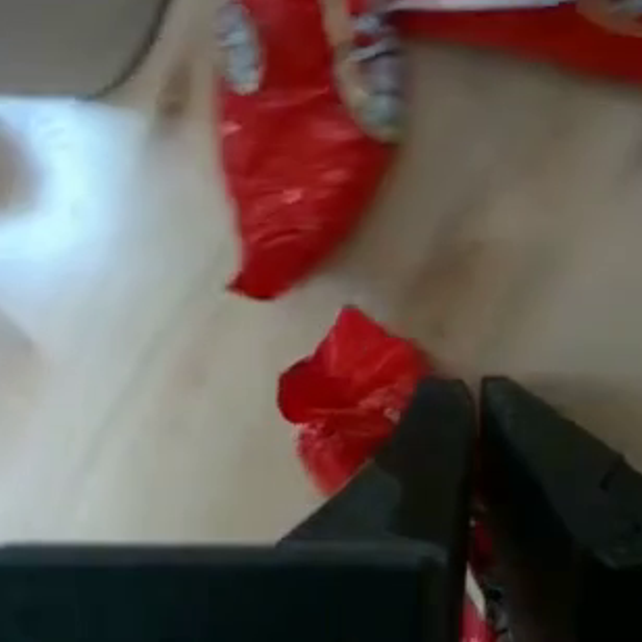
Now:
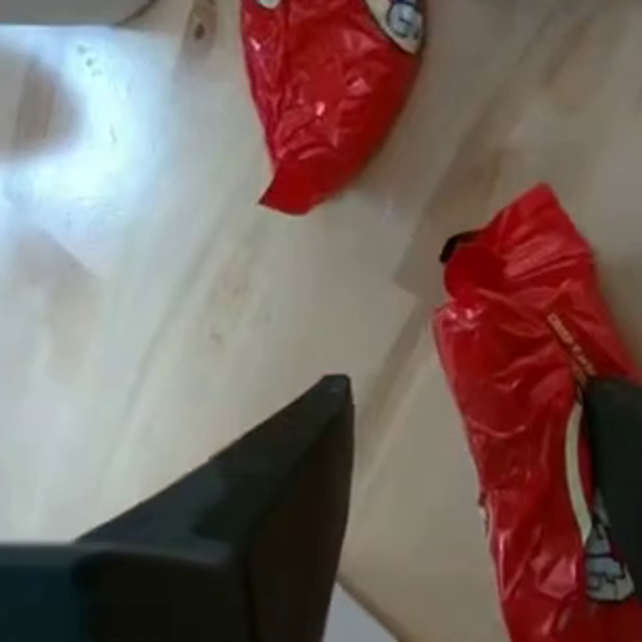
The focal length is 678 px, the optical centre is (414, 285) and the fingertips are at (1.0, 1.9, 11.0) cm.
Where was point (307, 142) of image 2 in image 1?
[278, 229]
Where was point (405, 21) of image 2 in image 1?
[383, 113]
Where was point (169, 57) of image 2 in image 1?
[139, 133]
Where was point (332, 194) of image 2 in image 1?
[302, 280]
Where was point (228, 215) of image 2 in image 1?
[193, 297]
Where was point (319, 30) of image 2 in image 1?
[295, 119]
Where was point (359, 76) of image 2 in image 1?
[334, 165]
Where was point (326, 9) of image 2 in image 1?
[302, 99]
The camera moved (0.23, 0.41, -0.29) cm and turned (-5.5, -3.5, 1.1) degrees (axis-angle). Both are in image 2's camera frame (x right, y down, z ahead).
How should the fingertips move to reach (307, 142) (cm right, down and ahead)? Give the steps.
In image 1: (278, 229)
Lens distortion: small
Without the rotation = (278, 229) rotated by (5.5, 3.5, -1.1) degrees = (318, 166)
Disparity in y = 166 - 142 = 24 px
Pixels from centre = 166 - 285 = -119 px
Depth = (focal length × move down - pixels from centre × move ahead) / disparity = (678 × 0.41 - (-119) × (-0.29)) / 24 = (277.98 - 34.51) / 24 = 243.47 / 24 = 10.1 cm
Right of the camera = (x - centre x) × depth / focal length = (307 - 414) × 10.1 / 678 = -1.6 cm
Down from the camera = (y - centre y) × depth / focal length = (142 - 285) × 10.1 / 678 = -2.1 cm
From the fingertips = (right, down, depth) - fingertips = (-1.6, -2.1, 10.1) - (1.0, 1.9, 11.0) = (-2.6, -4.0, -0.9) cm
Would the fingertips close on that exact spot? no
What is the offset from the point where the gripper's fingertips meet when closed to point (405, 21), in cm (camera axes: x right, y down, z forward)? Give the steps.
In image 1: (383, 113)
Lens distortion: small
Without the rotation = (383, 113) rotated by (5.5, 3.5, -1.1) degrees = (420, 42)
Disparity in y = 42 - 21 = 21 px
Pixels from centre = 42 - 285 = -243 px
Depth = (focal length × move down - pixels from centre × move ahead) / disparity = (678 × 0.41 - (-243) × (-0.29)) / 21 = (277.98 - 70.47) / 21 = 207.51 / 21 = 9.9 cm
Right of the camera = (x - centre x) × depth / focal length = (405 - 414) × 9.9 / 678 = -0.1 cm
Down from the camera = (y - centre y) × depth / focal length = (21 - 285) × 9.9 / 678 = -3.9 cm
From the fingertips = (right, down, depth) - fingertips = (-0.1, -3.9, 9.9) - (1.0, 1.9, 11.0) = (-1.1, -5.8, -1.1) cm
Would the fingertips close on that exact spot? no
